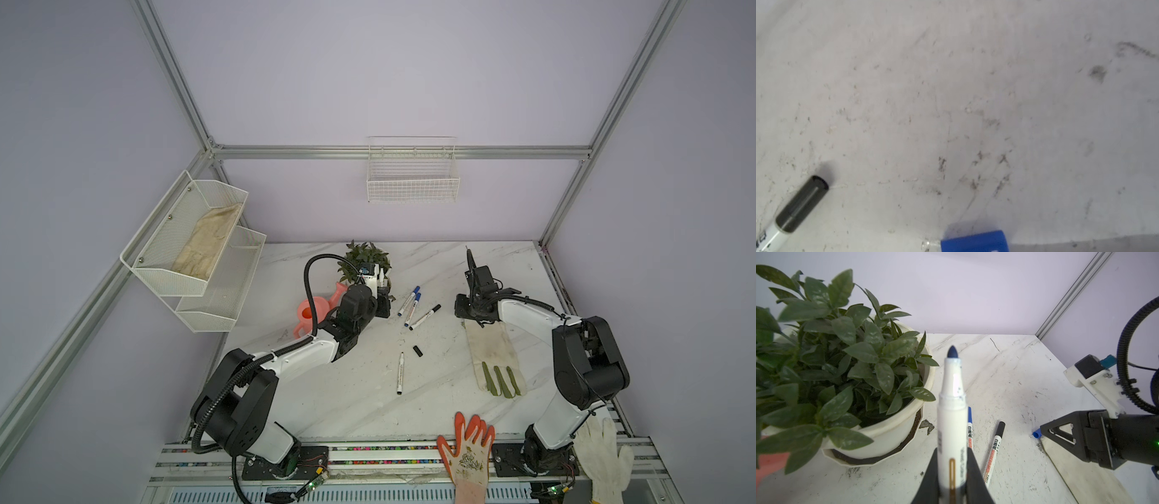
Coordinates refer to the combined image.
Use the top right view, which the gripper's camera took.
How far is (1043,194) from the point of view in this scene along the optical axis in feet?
0.461

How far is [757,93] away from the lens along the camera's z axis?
0.473ft

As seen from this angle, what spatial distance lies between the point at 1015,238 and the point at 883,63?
123 mm

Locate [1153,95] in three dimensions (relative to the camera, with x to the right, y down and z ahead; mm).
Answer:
(97, -13, 149)

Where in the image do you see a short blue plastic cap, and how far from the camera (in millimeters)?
(976, 247), 127 millimeters

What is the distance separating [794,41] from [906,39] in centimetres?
7.6

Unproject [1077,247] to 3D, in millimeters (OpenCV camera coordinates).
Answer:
(62, 60, 137)

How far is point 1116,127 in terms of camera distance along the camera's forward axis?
146 mm

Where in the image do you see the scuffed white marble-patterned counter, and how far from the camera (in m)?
(979,93), 0.147 m

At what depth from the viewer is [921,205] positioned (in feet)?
0.452

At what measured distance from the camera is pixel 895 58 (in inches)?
5.87

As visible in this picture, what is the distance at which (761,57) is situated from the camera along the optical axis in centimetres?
14.8

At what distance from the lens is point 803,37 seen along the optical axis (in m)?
0.150

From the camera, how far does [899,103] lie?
145 mm

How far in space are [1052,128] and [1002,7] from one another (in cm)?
7.0

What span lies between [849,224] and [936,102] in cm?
8.7
